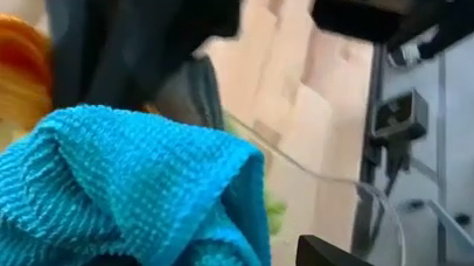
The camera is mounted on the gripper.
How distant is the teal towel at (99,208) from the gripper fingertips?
40 millimetres away.
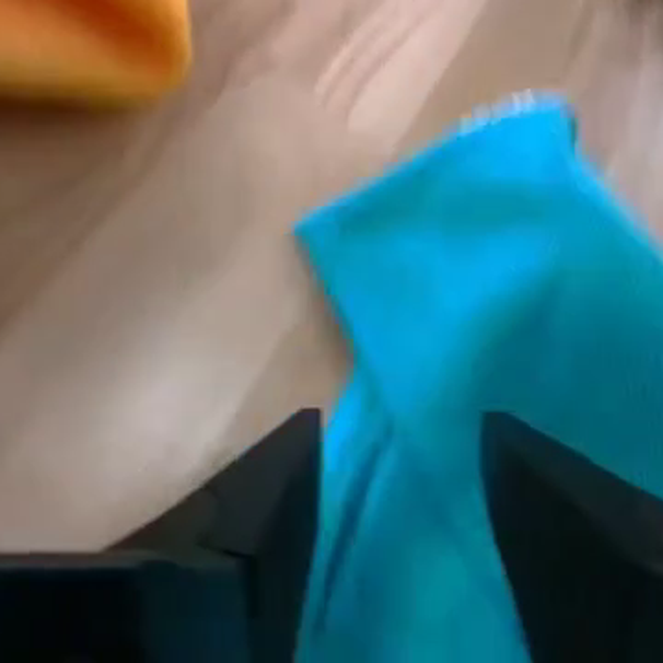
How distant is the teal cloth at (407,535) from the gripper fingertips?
37 millimetres away.
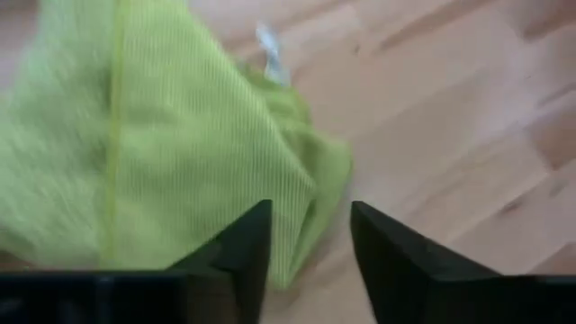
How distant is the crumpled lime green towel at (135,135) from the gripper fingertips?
100 millimetres away.
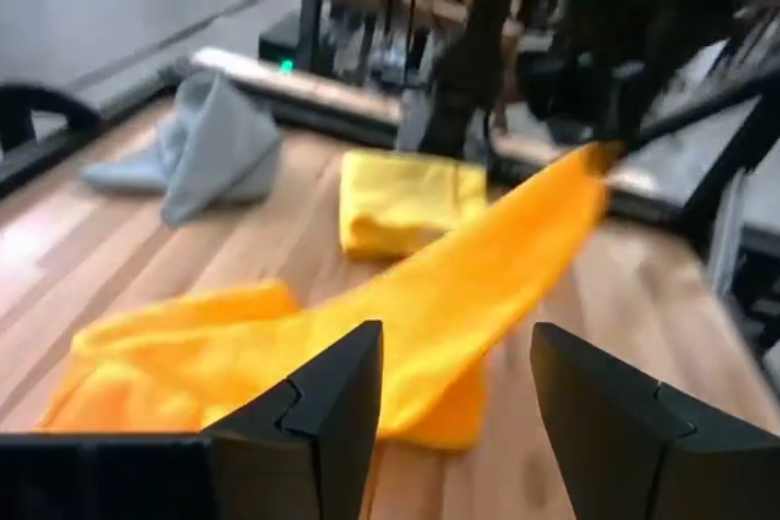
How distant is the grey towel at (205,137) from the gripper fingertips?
422 millimetres away.
